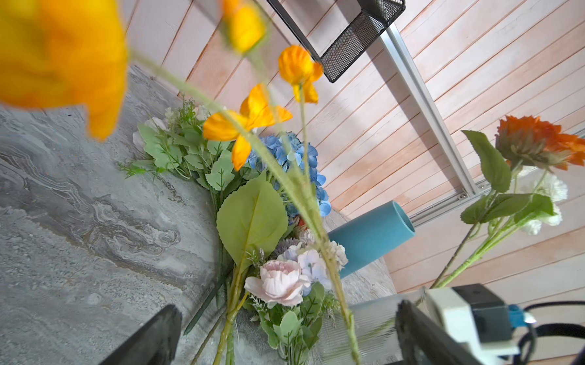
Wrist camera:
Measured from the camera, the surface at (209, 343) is 10 in away.
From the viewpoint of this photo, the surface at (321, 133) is 24 in away.
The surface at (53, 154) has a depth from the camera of 10 in.
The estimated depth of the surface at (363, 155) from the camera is 27 in.
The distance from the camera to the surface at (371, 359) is 14 in.
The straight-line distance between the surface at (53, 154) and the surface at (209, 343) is 11 in.
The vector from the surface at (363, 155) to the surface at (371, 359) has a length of 19 in.
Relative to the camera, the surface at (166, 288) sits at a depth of 10 in.
